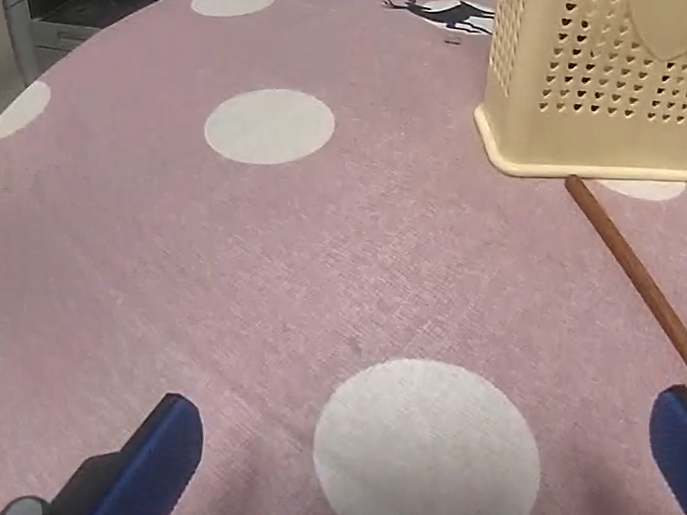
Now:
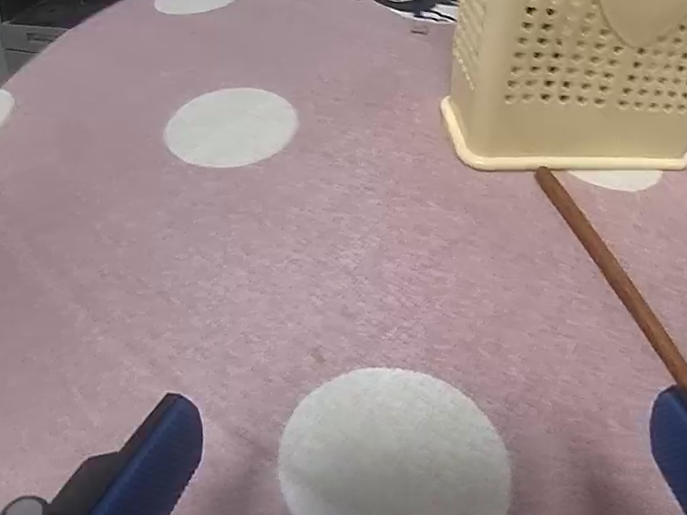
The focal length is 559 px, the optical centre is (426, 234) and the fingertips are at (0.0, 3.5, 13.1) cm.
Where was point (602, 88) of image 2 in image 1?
[632, 100]
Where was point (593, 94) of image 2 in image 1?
[623, 105]
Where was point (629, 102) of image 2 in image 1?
[657, 114]
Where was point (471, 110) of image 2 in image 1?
[505, 118]
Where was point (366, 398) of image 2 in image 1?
[402, 387]
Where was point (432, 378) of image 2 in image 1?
[465, 370]
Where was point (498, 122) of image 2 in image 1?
[532, 130]
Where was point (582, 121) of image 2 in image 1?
[612, 132]
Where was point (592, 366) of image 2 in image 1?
[618, 365]
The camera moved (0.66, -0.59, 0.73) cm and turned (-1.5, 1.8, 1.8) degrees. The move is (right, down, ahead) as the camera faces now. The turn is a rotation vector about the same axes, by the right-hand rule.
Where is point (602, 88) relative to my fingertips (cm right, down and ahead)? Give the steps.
Same point in image 1: (632, 100)
Lens distortion: too large to triangulate
Estimated depth: about 23.9 cm
Right of the camera: about 8.0 cm
Down from the camera: about -6.6 cm
Offset = (right, down, depth) - fingertips = (8.0, -6.6, 23.9) - (0.0, 3.5, 13.1) = (8.0, -10.1, 10.8) cm
Is that point where the fingertips would close? no
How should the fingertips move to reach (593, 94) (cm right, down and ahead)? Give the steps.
Same point in image 1: (623, 105)
Lens distortion: too large to triangulate
Estimated depth: about 23.9 cm
Right of the camera: about 7.6 cm
Down from the camera: about -6.3 cm
Offset = (right, down, depth) - fingertips = (7.6, -6.3, 23.9) - (0.0, 3.5, 13.1) = (7.6, -9.8, 10.8) cm
Is that point where the fingertips would close? no
